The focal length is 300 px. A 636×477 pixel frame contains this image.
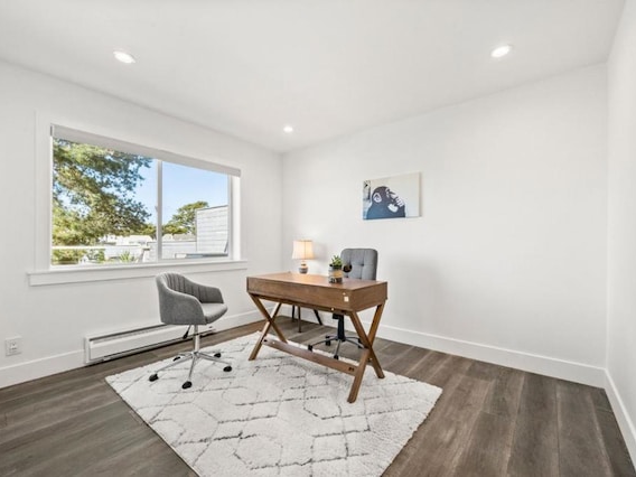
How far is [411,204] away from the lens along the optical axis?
333 cm

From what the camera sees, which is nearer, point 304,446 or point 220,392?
point 304,446

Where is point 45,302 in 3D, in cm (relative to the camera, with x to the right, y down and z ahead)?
(-235, 56, 256)

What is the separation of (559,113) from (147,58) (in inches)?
135

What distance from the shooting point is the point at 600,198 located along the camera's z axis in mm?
2354

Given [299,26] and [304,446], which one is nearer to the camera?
[304,446]

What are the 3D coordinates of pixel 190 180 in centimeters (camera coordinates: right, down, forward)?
(-159, -72, 371)

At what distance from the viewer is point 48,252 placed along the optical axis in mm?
2586

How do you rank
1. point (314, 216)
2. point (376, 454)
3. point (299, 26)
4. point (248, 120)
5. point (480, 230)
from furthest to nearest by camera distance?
point (314, 216), point (248, 120), point (480, 230), point (299, 26), point (376, 454)

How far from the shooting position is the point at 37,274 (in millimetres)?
2510

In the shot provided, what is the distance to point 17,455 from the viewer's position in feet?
5.34

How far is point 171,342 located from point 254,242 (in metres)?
1.66

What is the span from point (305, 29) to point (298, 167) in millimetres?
2523

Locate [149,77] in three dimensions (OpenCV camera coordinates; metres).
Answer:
(-1.48, -1.41, 2.61)

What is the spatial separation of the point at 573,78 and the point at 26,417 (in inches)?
189

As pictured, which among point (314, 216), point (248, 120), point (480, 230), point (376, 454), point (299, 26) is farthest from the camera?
point (314, 216)

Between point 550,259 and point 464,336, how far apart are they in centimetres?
106

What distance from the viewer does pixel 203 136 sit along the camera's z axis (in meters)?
3.70

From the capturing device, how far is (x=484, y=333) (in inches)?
113

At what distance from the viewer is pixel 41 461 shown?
1582mm

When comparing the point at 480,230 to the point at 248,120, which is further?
the point at 248,120

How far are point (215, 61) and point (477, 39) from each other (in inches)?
77.4

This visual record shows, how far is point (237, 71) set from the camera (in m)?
2.50
